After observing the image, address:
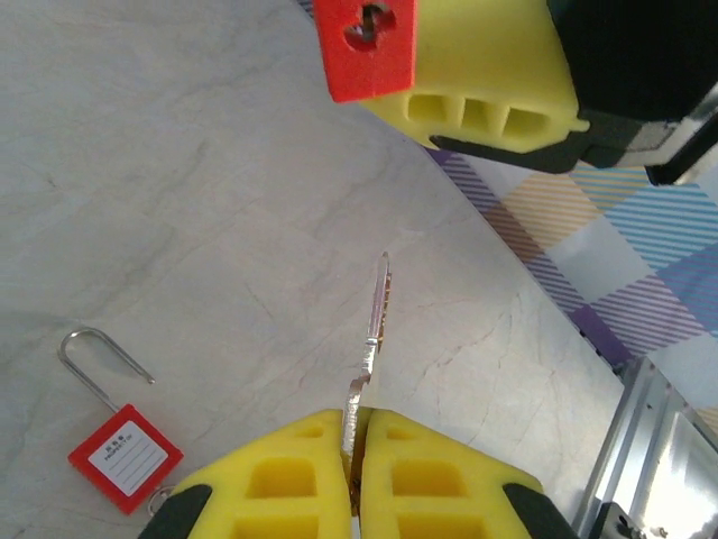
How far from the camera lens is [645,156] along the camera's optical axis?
10.6 centimetres

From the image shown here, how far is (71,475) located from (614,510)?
0.43m

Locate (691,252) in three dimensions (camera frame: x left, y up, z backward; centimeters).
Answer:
(-36.2, 2.0, -46.5)

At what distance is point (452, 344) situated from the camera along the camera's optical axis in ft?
1.34

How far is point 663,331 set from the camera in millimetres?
518

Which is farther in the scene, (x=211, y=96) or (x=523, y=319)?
(x=523, y=319)

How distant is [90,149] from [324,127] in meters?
0.23

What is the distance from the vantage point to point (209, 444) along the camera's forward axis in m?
0.28

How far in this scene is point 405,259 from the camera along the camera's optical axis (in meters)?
0.43

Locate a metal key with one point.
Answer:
[371, 331]

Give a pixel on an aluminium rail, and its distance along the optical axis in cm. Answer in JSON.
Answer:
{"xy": [645, 445], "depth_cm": 46.6}

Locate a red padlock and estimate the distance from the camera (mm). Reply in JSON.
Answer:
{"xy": [364, 45], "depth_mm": 93}

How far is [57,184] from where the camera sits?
1.022ft

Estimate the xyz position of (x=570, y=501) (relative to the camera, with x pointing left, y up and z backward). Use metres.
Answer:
(-0.193, -0.204, -0.387)

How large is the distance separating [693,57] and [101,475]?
11.39 inches

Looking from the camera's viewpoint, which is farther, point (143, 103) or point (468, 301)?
point (468, 301)

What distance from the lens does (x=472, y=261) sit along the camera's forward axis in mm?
478

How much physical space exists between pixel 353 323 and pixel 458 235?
0.18m

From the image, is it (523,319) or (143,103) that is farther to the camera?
(523,319)

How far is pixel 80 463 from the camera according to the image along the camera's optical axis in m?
0.23
